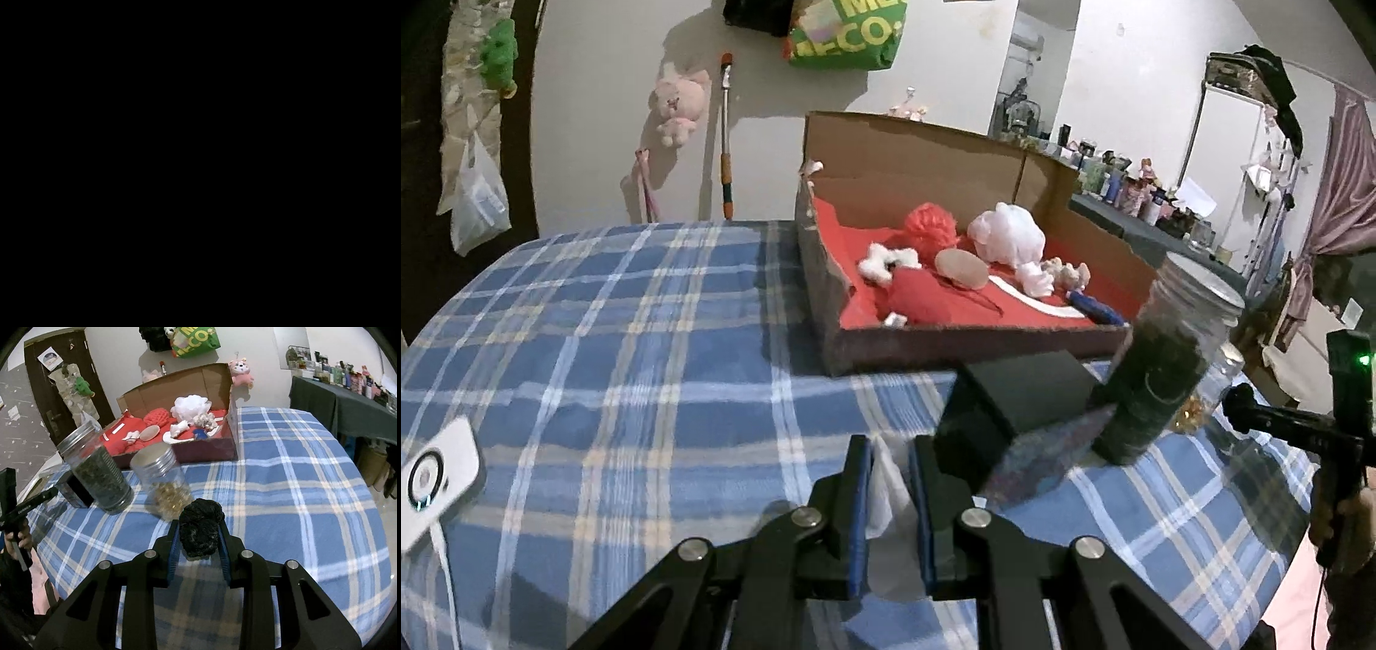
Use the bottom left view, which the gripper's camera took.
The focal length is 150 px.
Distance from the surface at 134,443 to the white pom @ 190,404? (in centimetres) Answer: 17.2 cm
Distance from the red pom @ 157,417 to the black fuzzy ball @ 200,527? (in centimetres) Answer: 35.7 cm
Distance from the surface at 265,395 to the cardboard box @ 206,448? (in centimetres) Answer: 119.7 cm
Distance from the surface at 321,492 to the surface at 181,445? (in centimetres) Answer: 19.1 cm
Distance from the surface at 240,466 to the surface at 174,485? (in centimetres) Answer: 10.7 cm
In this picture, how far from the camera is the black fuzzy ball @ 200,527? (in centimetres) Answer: 10.1 cm
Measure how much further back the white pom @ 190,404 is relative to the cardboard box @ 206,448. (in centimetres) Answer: 12.1 cm
